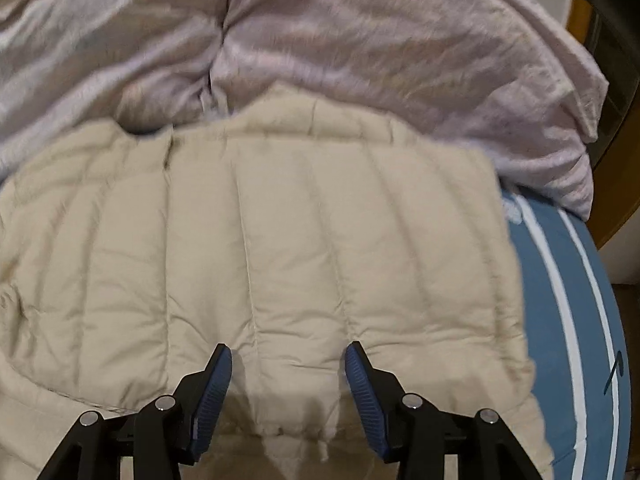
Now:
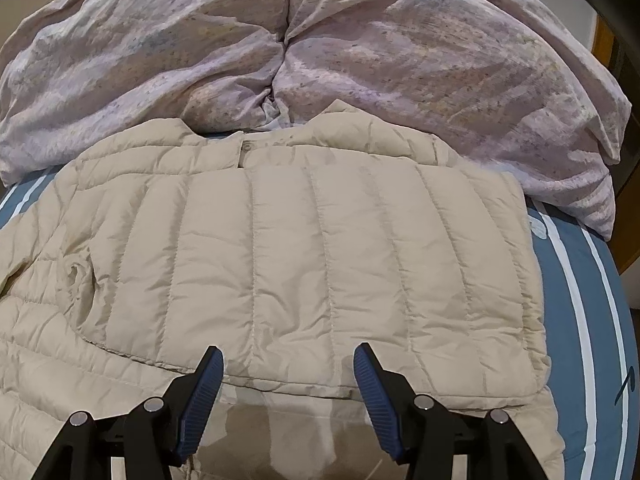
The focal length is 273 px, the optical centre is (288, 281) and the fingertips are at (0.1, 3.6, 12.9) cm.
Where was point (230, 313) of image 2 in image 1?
[142, 343]
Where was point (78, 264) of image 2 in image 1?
[6, 294]
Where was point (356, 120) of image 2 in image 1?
[297, 103]
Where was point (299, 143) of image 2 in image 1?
[232, 134]
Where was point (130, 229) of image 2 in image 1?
[51, 250]
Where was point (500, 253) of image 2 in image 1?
[467, 248]
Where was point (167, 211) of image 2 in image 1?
[83, 228]
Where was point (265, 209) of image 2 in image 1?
[182, 215]
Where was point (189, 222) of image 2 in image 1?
[101, 238]
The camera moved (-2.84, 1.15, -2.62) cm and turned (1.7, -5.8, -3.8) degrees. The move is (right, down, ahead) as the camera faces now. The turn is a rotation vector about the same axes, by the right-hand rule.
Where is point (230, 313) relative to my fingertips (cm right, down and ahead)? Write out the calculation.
Match in image 1: (142, 343)
Lens distortion: too large to triangulate
Estimated depth ≈ 14.7 cm
Right of the camera = (x - centre x) × depth / focal length = (230 - 288) × 14.7 / 273 = -3.1 cm
Down from the camera = (y - centre y) × depth / focal length = (313 - 281) × 14.7 / 273 = 1.7 cm
Offset = (right, down, depth) - fingertips = (-3.1, 1.7, 14.7) - (0.1, 3.6, 12.9) = (-3.2, -1.9, 1.8) cm
If I closed now, would that point be between the fingertips? no
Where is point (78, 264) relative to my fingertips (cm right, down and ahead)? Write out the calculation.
Match in image 1: (6, 294)
Lens distortion: too large to triangulate
Estimated depth ≈ 15.3 cm
Right of the camera ≈ -15.1 cm
Down from the camera ≈ -1.2 cm
Offset = (right, down, depth) - fingertips = (-15.1, -1.2, 15.3) - (0.1, 3.6, 12.9) = (-15.2, -4.8, 2.4) cm
If I closed now, would that point be between the fingertips? no
